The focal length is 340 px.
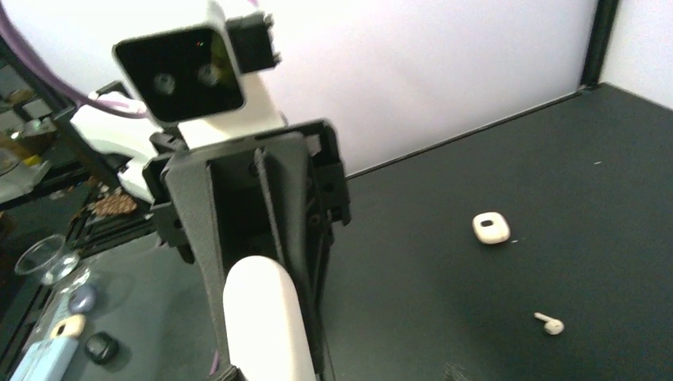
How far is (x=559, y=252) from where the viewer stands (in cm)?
48.0

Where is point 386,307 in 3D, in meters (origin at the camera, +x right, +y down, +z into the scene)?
(0.077, 0.165, 0.489)

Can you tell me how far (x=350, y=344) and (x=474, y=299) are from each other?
0.178 metres

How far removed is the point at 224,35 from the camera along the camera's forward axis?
0.429 ft

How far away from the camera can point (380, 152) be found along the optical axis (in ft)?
2.523

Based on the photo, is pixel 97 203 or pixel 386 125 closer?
pixel 386 125

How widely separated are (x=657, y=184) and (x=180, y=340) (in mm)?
773

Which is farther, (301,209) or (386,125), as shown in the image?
(386,125)

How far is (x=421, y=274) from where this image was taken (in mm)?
514

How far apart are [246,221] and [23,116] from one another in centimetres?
74.9

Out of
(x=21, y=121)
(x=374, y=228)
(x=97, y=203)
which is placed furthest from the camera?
(x=97, y=203)

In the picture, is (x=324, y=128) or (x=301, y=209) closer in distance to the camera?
(x=301, y=209)

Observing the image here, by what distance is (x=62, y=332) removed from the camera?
1.938ft

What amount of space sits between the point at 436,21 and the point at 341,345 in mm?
581

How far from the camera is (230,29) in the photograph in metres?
0.138

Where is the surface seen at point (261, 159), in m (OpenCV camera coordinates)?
(-0.031, -0.014, 0.150)

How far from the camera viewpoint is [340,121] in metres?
0.704

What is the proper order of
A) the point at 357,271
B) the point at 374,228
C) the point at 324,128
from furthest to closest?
the point at 374,228
the point at 357,271
the point at 324,128

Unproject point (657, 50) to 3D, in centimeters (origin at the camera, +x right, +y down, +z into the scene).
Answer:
(60.1, -26.1, 63.1)

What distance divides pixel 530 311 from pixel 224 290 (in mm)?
433

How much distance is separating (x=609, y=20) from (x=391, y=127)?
0.485m

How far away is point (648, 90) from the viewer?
26.43 inches

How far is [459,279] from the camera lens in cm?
49.1
